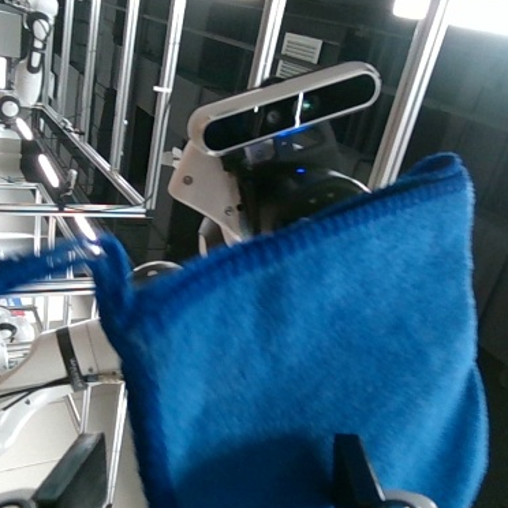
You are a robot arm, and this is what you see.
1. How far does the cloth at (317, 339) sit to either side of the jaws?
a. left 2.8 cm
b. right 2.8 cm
b. right 2.8 cm
